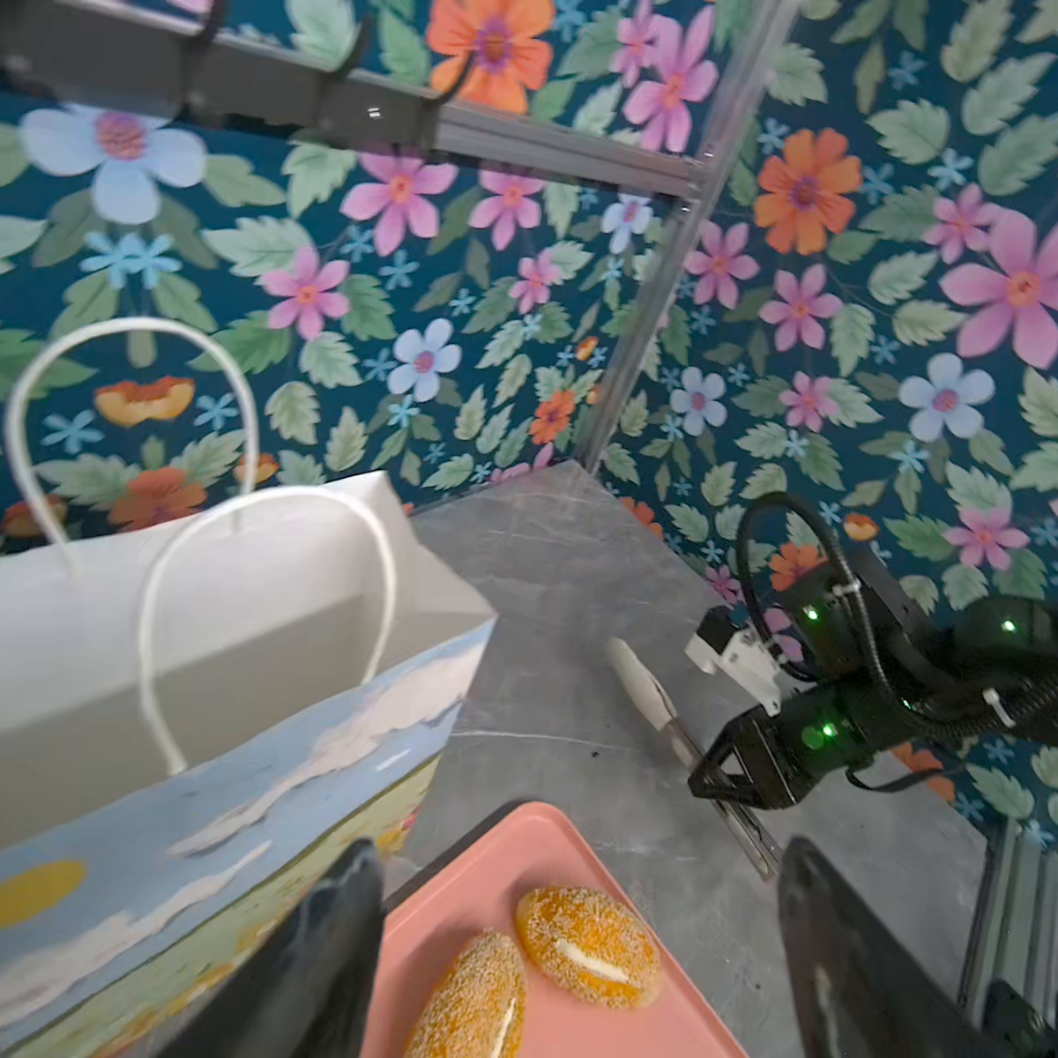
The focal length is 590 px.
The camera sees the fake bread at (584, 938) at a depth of 0.414 m.
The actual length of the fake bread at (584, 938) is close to 0.115 m.
